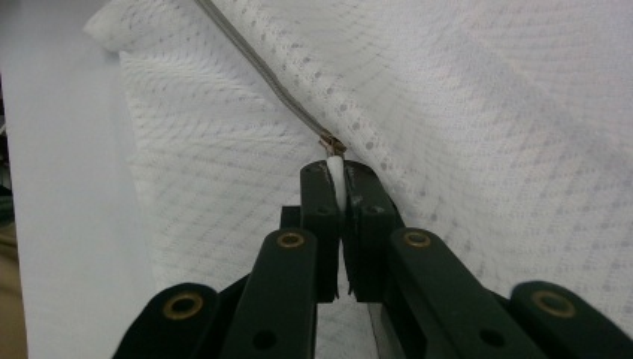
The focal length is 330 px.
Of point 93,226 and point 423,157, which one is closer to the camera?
point 423,157

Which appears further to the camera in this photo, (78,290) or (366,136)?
(78,290)

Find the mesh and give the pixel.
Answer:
(484, 112)

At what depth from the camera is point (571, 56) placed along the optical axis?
0.422 ft

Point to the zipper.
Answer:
[262,71]

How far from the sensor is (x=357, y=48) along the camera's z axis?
14.6 cm

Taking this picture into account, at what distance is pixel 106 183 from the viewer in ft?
0.54

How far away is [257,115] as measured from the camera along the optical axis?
5.97 inches

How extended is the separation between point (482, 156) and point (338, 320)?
0.08m

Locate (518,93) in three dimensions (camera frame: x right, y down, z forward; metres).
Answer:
(0.081, -0.034, 0.128)

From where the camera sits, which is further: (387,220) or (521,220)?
(521,220)

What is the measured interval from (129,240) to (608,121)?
0.20 m

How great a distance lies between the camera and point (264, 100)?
153 mm

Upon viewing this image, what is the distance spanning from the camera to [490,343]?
1.88 inches

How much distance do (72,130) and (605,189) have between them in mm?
253

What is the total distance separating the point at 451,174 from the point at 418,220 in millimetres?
25

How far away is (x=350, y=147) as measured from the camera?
10.5 centimetres

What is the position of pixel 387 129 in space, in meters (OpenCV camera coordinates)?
(0.023, -0.016, 0.105)

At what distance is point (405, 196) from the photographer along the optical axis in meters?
0.10
